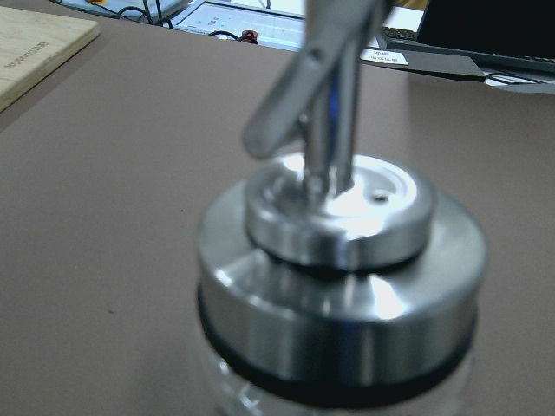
| foreground pick, the point at column 460, row 286 vs the point at column 101, row 304 | The point at column 460, row 286 |
| the point at column 62, row 55 camera distance | 18.0 inches |
| the point at column 475, row 42 camera depth | 21.9 inches |
| depth to the point at column 378, row 129 | 17.1 inches |
| the point at column 378, row 129 → the point at column 62, row 55 length | 14.4 inches |
